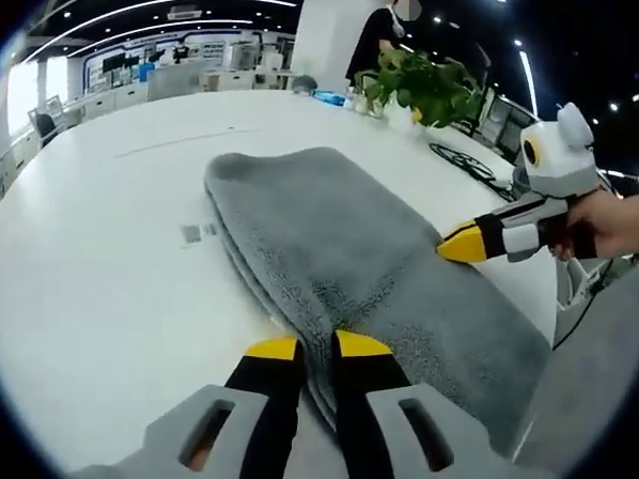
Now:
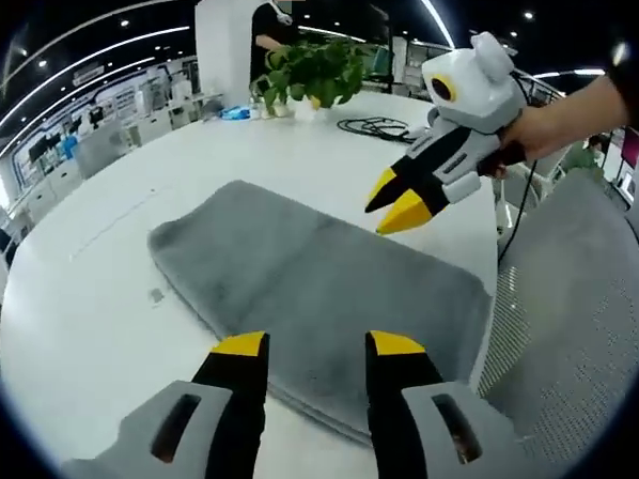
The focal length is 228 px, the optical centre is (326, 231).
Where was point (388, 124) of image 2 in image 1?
[475, 164]
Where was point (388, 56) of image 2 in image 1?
[480, 101]
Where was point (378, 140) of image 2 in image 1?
[467, 175]
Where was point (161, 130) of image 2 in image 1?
[243, 88]
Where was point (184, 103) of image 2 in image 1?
[270, 73]
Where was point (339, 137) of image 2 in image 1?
[428, 157]
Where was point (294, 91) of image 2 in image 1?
[401, 96]
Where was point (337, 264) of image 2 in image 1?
[440, 282]
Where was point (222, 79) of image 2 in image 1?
[316, 65]
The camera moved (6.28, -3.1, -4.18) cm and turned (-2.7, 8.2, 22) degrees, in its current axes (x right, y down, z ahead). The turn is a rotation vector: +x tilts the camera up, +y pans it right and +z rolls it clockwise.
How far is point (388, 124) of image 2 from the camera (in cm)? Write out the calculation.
Same point in image 1: (475, 164)
Lens distortion: too large to triangulate
Depth by eye ≈ 67.4 cm
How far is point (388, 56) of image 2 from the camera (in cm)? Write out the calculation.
Same point in image 1: (480, 101)
Lens distortion: too large to triangulate
Depth by eye ≈ 138.7 cm
